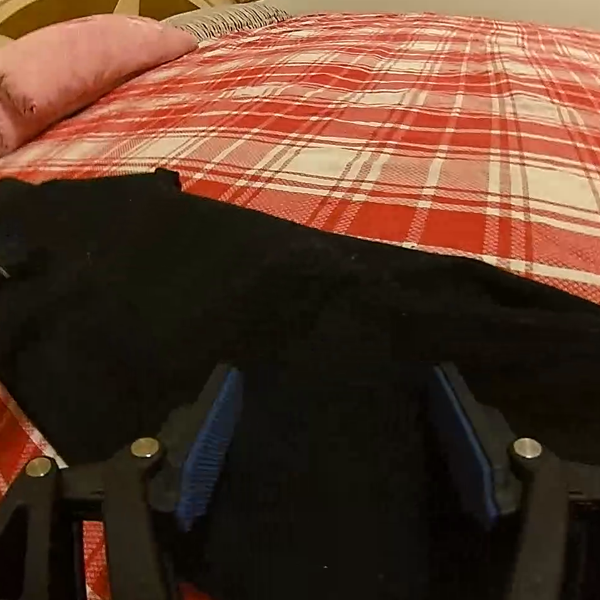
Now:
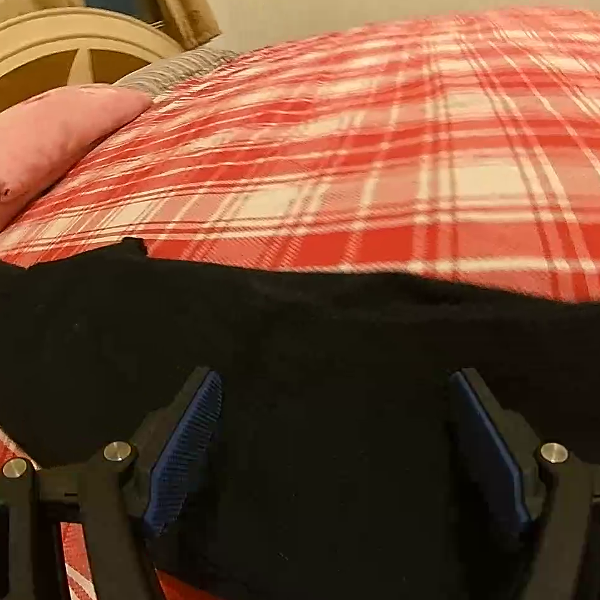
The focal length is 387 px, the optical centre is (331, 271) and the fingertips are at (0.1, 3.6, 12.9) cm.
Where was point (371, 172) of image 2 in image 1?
[435, 153]
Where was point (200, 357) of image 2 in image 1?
[232, 331]
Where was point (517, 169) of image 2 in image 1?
[588, 183]
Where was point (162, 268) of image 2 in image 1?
[203, 210]
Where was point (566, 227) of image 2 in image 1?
out of view
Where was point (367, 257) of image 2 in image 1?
[434, 239]
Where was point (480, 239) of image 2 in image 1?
[553, 245]
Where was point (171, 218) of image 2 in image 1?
[210, 158]
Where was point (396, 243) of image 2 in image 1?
[466, 231]
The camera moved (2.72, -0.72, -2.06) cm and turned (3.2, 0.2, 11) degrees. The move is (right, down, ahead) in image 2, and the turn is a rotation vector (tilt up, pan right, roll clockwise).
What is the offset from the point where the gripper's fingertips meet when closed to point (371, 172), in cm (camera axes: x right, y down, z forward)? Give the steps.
Match in image 1: (435, 153)
Lens distortion: too large to triangulate
Depth by eye ≈ 27.9 cm
Right of the camera ≈ 3.0 cm
Down from the camera ≈ -7.4 cm
Offset = (right, down, depth) − fingertips = (3.0, -7.4, 27.9) − (0.1, 3.6, 12.9) = (2.9, -11.0, 15.0) cm
If I closed now, would that point be between the fingertips? no
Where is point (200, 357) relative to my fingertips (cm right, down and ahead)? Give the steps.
Match in image 1: (232, 331)
Lens distortion: too large to triangulate
Depth by eye ≈ 16.4 cm
Right of the camera ≈ -5.9 cm
Down from the camera ≈ 3.9 cm
Offset = (right, down, depth) − fingertips = (-5.9, 3.9, 16.4) − (0.1, 3.6, 12.9) = (-6.0, 0.3, 3.5) cm
If I closed now, would that point be between the fingertips? no
